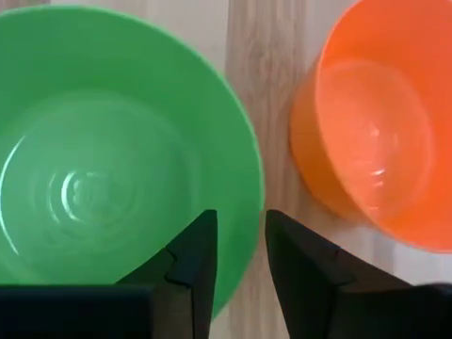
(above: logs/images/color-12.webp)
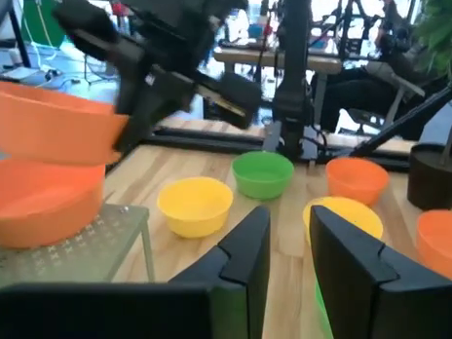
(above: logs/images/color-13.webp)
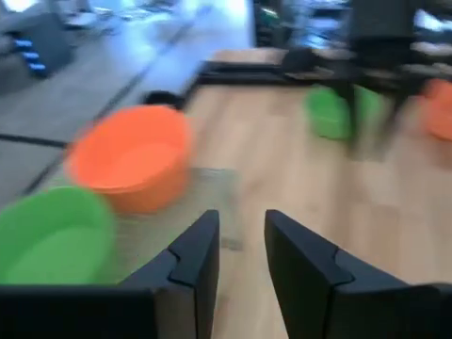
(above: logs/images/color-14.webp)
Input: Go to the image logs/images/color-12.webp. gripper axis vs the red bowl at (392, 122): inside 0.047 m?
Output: no
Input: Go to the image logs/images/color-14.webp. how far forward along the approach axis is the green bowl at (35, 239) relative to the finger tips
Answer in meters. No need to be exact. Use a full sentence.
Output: The forward offset of the green bowl at (35, 239) from the gripper's fingertips along the approach axis is 0.13 m.
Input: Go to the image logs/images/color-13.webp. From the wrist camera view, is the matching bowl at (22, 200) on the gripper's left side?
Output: yes
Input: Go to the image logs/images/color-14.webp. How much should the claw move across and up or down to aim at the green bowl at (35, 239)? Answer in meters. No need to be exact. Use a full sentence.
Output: The end effector points straight at the green bowl at (35, 239) after shifting 0.17 m left and 0.09 m down.
